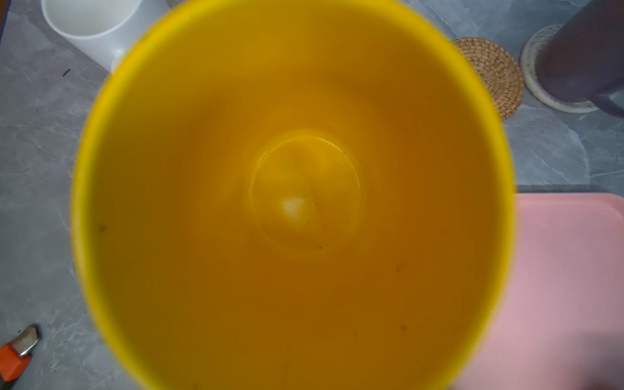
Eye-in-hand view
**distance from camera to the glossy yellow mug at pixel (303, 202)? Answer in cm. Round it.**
Roughly 12 cm from the viewpoint.

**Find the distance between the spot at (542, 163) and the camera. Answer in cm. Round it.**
Roughly 24 cm from the viewpoint.

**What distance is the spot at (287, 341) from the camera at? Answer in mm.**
66 mm.

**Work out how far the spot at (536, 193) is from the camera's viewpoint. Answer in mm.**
It's 222 mm away.

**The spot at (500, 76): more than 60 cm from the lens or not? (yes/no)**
No.

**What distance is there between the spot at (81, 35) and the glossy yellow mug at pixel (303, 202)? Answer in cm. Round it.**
24 cm or so.

